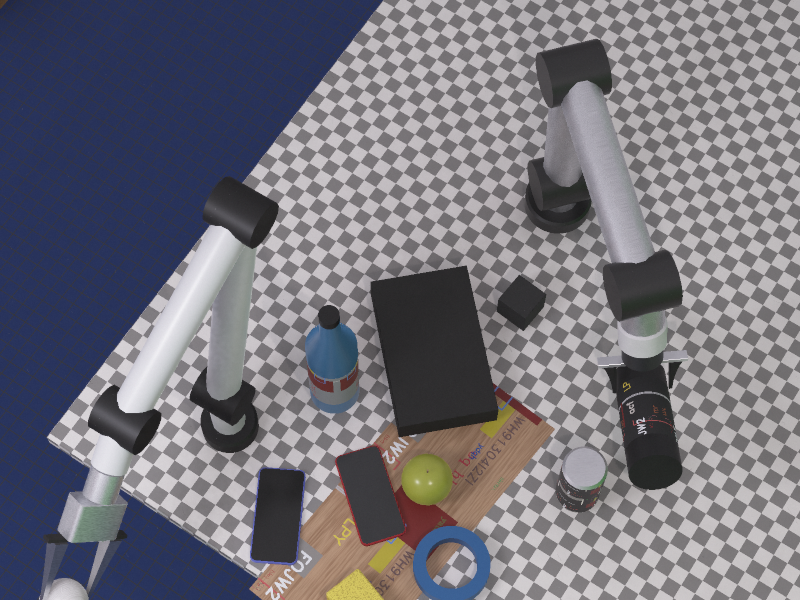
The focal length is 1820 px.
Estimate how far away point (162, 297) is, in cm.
284.9
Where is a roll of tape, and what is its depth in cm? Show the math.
Position in the image: (451, 537)
Edge pixels: (413, 563), (489, 563)
Apparent span = 489 - 413 = 76 px
Actual span ≈ 11.1 cm
Distance = focal length · actual span / apparent span = 1820 · 11.1 / 76 = 265.8 cm
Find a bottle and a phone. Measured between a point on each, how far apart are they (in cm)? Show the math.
Bottle: pixel (648, 428), depth ≈ 256.5 cm
Phone: pixel (277, 516), depth ≈ 270.2 cm
Offset across the image ≈ 55.1 cm
Depth offset = 270.2 - 256.5 = 13.7 cm
Total distance = √(offset across the image² + depth offset²) = √(55.1² + 13.7²) = 56.8 cm
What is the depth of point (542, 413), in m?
2.777
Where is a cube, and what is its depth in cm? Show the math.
Position in the image: (521, 302)
Edge pixels: (508, 319), (533, 286)
Apparent span = √((533 - 508)² + (319 - 286)²) = 41 px
Actual span ≈ 6.4 cm
Distance = focal length · actual span / apparent span = 1820 · 6.4 / 41 = 284.1 cm
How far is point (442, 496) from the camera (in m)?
2.677
